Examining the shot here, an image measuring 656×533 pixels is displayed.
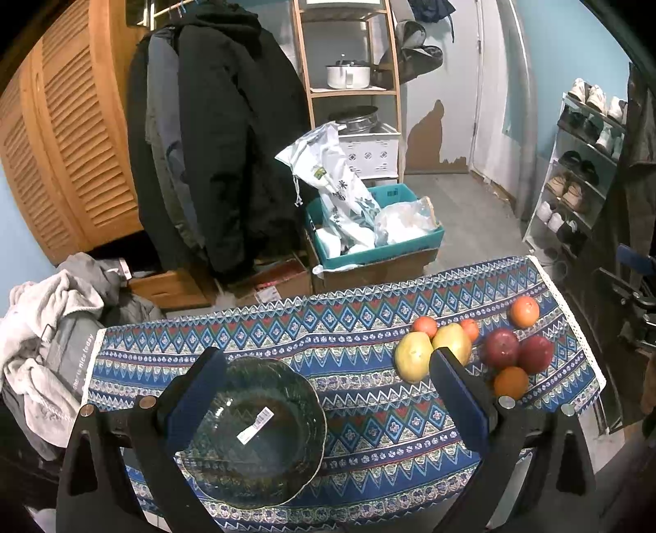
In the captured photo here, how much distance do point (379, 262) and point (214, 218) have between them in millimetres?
420

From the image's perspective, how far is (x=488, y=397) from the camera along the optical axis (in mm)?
65

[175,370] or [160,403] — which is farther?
[175,370]

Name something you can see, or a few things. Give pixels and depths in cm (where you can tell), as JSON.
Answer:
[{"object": "clear glass bowl", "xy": [254, 430]}, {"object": "patterned tablecloth", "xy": [369, 430], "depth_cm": 30.7}, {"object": "shoe rack", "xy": [581, 163]}, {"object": "wooden shelf", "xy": [352, 93], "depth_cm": 61.9}]

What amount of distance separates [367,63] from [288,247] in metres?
0.718

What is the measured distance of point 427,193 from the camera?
4.754 feet

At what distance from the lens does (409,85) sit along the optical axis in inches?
45.94

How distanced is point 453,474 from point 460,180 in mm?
1852

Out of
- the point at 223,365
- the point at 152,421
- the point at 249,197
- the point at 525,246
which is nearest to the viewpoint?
the point at 152,421

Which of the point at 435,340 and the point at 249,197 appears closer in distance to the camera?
the point at 435,340

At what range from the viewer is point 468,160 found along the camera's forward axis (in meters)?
1.586

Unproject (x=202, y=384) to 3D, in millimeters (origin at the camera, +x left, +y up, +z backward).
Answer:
(48, -42, -83)

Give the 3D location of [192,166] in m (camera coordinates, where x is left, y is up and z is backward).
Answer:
(0.295, 0.243, -0.460)

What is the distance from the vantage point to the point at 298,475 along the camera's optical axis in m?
0.272

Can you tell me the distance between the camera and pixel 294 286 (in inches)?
32.38

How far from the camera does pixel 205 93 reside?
39.2 centimetres

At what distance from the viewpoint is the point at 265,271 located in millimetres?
889

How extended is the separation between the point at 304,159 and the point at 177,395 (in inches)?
21.93
